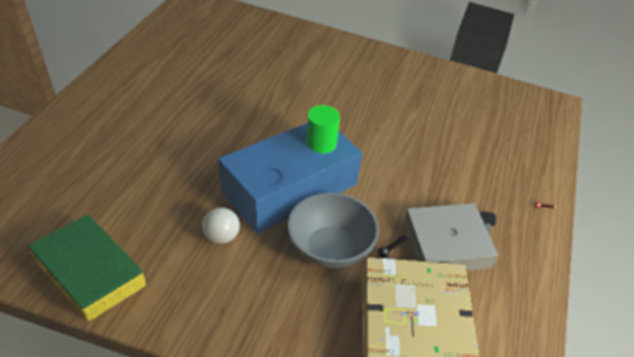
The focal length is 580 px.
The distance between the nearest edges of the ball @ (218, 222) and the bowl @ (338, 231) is 61 millimetres.
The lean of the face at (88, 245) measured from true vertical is 90°.
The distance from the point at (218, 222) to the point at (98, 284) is 145 millimetres.
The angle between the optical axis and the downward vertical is 45°.
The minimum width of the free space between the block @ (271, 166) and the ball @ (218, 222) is 17 millimetres.
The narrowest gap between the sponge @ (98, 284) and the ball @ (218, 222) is 85 millimetres.
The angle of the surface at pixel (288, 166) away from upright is 89°.
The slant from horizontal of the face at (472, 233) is 0°.
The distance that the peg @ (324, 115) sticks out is 46 millimetres.
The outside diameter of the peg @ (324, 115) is 40 millimetres.
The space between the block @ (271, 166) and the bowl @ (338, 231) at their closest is 13 millimetres.
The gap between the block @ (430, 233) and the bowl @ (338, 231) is 51 millimetres.
